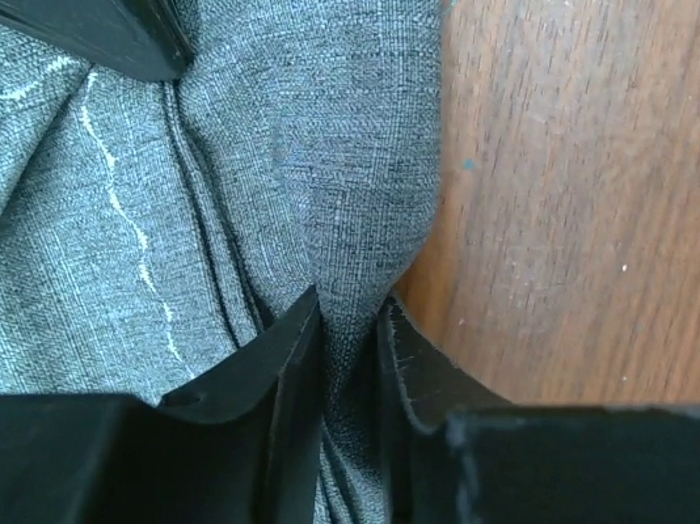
Query: how much left or right till im lined up with the cloth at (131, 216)
Answer in millimetres. No need to be exact. Positive means right.
Result: -61
Query: What advance is still needed to bring the fingertips level with the cloth in millimetres? No need to be exact.
Result: 14
